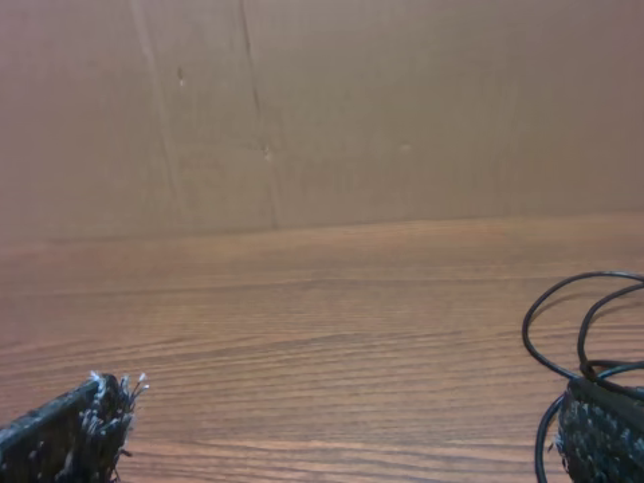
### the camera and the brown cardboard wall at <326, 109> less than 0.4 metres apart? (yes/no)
no

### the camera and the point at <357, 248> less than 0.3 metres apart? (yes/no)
no

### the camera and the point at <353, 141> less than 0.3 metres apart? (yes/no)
no

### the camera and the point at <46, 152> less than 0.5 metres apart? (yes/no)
no

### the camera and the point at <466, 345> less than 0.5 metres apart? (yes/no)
yes

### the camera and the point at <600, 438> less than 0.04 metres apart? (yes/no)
no

